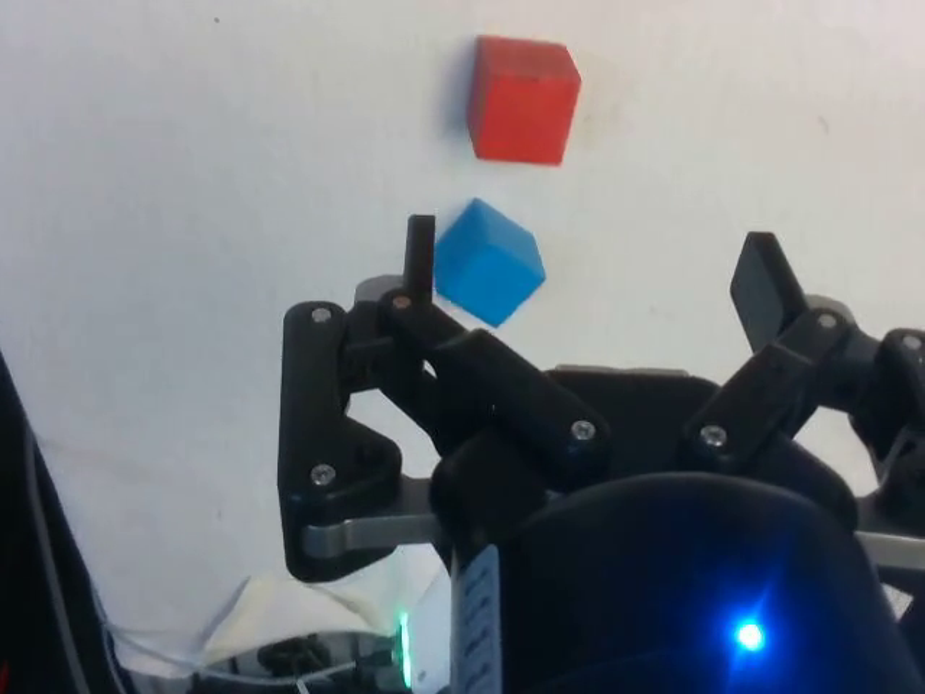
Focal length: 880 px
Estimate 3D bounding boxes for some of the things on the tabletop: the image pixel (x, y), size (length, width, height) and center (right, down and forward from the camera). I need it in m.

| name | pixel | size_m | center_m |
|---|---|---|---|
| red cube | [522, 104] | [0.051, 0.050, 0.052] | [0.030, -0.138, 0.486] |

